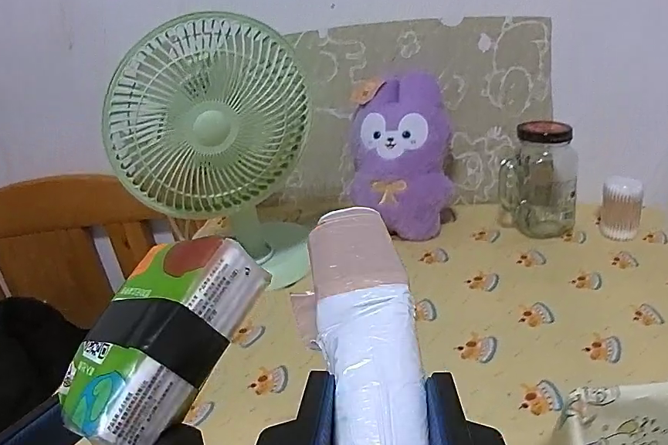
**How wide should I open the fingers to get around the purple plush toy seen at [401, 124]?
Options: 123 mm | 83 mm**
123 mm

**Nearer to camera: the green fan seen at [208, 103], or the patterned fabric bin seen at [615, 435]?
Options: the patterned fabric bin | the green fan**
the patterned fabric bin

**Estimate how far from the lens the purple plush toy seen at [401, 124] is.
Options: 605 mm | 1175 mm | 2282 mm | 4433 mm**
605 mm

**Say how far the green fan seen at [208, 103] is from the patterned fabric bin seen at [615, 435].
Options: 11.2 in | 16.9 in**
16.9 in

